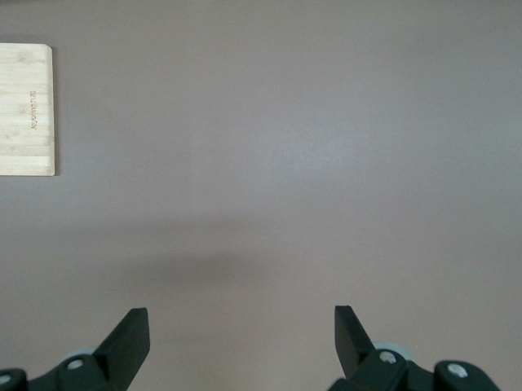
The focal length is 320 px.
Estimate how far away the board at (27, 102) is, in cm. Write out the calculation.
Actual size ≈ 23.9 cm
Edge pixels: (27, 44), (27, 175)
Apparent size = 175 - 44 = 131 px
Depth = focal length * actual size / apparent size = 320 * 23.9 / 131 = 58.4 cm
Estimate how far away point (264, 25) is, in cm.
58.9
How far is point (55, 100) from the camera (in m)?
0.590
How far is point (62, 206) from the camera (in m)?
0.603
